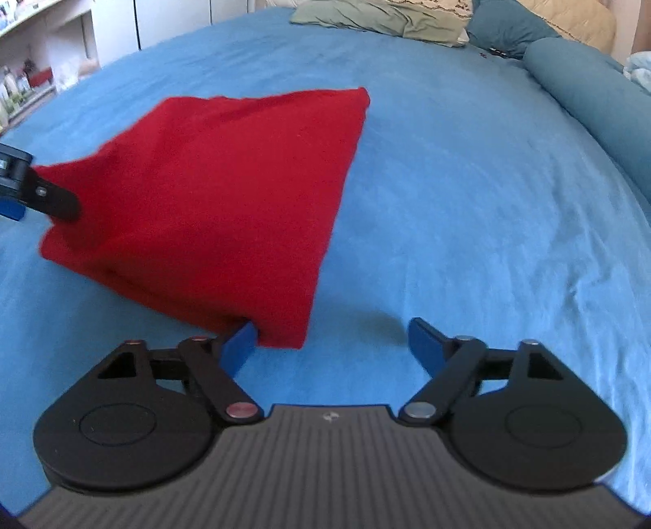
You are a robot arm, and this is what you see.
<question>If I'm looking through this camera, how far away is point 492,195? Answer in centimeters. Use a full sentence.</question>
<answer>Point 492,195 appears at a camera distance of 22.7 centimeters.</answer>
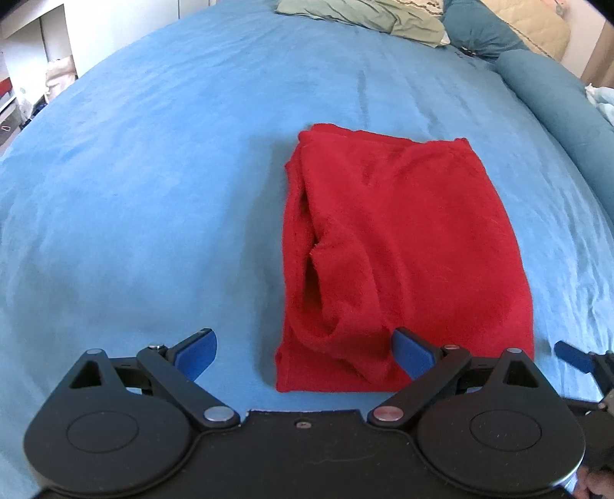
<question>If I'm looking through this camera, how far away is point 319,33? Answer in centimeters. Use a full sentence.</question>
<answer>Point 319,33 appears at a camera distance of 56.8 centimeters.</answer>
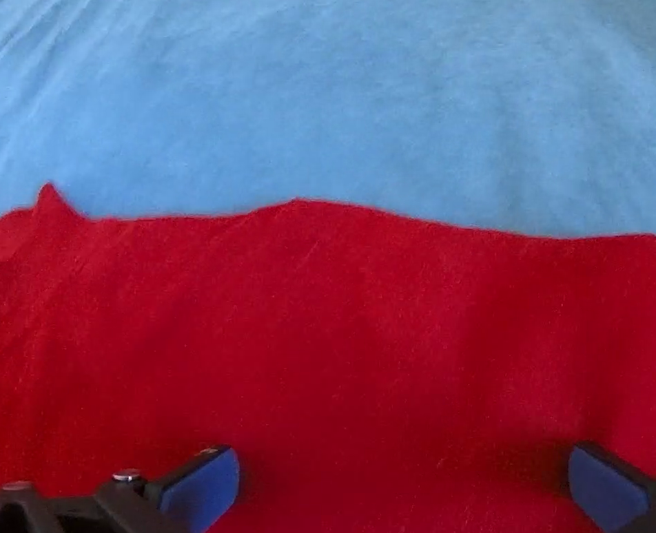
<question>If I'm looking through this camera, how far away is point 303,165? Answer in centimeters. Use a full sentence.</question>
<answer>Point 303,165 appears at a camera distance of 20.4 centimeters.</answer>
